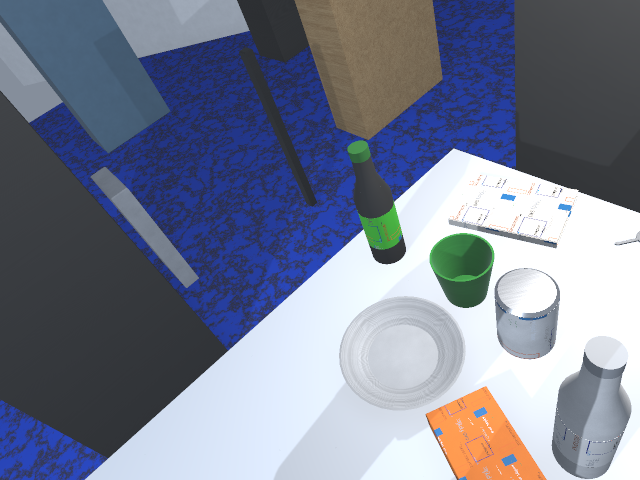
How far from the camera would you say the bottle near (592, 410) is? Give it in centimetres.
Answer: 41 centimeters
Please tell me the depth of the book near (515, 209) as seen from the camera. Give it in centimetres.
Answer: 78 centimeters
Estimate the distance between the camera and the cup near (462, 265). Give it in centimetres.
Answer: 73 centimeters
How long would a straight line from the spot at (378, 210) to the book near (515, 209) be? Give it in centimetres.
Answer: 25 centimeters
So how far away from us is the spot at (435, 102) in this picture? Give it in centimetres.
Answer: 243 centimeters
Is it the spot at (378, 210) or the can near (527, 312) that's farther from the camera?
Answer: the spot at (378, 210)
Check whether the distance from the camera to the spot at (480, 392) is below 120 centimeters. (yes/no)
Answer: yes
Give me the depth of the spot at (497, 381). Give it in centimetres.
Answer: 62 centimeters
